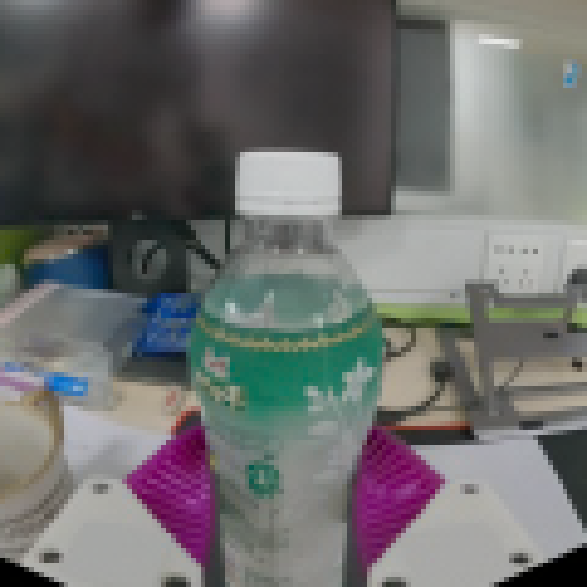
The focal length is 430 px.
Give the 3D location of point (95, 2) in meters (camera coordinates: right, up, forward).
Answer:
(-0.204, 0.293, 0.328)

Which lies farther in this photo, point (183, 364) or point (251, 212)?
point (183, 364)

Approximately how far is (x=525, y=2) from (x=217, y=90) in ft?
1.44

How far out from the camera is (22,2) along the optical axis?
0.995ft

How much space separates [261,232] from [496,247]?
18.84 inches

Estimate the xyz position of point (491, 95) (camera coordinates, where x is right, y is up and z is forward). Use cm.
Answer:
(26.7, 25.5, 48.0)

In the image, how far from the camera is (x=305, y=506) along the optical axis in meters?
0.12

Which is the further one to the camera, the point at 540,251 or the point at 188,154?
the point at 540,251

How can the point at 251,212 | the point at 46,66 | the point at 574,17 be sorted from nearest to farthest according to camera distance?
the point at 251,212 < the point at 46,66 < the point at 574,17

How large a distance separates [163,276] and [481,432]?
0.39 m

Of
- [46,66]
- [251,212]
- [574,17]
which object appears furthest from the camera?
[574,17]

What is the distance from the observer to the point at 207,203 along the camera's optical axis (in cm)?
43.2

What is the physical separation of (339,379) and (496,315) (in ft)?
1.43

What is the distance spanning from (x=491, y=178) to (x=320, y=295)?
1.678ft

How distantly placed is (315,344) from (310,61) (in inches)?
15.27

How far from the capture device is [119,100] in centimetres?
37.5

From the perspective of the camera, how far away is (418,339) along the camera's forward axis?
0.51m

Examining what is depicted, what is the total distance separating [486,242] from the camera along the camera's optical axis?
19.82 inches

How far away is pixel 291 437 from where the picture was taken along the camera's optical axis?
10.3 centimetres

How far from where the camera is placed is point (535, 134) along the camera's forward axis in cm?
48.5

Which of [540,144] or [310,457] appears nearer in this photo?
[310,457]

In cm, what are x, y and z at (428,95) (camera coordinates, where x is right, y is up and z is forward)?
(17.8, 25.3, 49.6)

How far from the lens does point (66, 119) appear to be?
1.212ft
